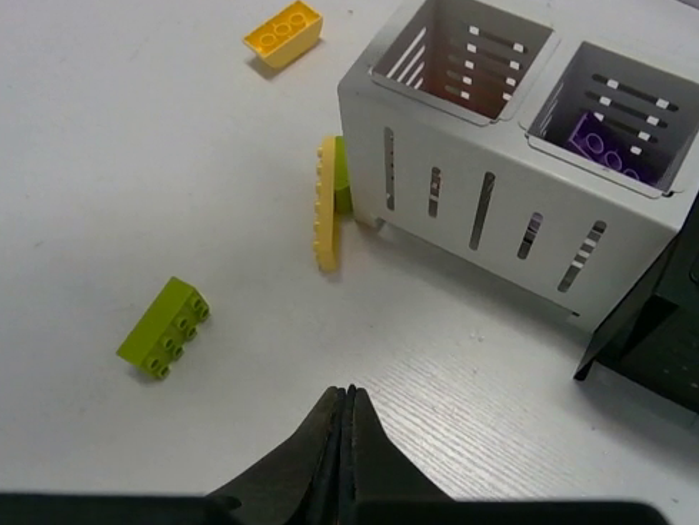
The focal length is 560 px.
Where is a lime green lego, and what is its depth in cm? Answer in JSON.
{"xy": [165, 329], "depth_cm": 36.4}
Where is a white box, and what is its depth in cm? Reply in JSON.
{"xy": [466, 95], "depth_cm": 37.9}
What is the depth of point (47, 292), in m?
0.414
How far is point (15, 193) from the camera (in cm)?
44.8
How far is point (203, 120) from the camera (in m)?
0.464
